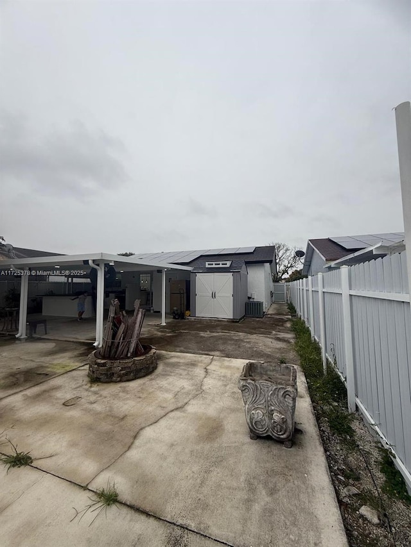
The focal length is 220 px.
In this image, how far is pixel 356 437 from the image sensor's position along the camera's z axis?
2.30 metres

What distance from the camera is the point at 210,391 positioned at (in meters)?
3.32

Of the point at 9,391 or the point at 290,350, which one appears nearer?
the point at 9,391

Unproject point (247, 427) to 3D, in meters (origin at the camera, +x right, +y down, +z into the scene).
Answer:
(0.47, 1.73, 2.46)

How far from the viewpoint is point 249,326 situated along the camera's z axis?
8.52 metres

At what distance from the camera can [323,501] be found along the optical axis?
5.08 ft

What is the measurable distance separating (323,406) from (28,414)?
149 inches

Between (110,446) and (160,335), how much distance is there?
4.94m

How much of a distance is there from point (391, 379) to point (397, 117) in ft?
6.14

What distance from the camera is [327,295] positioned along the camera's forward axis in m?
4.02

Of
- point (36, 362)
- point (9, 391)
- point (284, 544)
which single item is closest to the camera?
point (284, 544)

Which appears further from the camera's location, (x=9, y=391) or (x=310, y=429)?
(x=9, y=391)

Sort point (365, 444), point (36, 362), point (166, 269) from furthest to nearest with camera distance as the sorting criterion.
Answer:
point (166, 269)
point (36, 362)
point (365, 444)

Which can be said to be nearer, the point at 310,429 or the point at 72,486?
the point at 72,486

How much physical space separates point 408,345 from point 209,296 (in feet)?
28.6

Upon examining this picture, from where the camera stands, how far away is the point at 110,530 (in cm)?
137

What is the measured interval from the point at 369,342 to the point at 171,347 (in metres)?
4.51

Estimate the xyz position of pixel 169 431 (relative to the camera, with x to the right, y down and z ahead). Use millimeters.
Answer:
(-387, 1715, 2377)

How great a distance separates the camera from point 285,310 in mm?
13844

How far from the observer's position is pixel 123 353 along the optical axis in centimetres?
404

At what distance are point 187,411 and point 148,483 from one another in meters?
1.08

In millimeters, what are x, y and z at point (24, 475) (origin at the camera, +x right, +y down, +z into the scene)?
(-1505, 1679, 1817)

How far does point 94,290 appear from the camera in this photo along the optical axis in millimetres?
11906
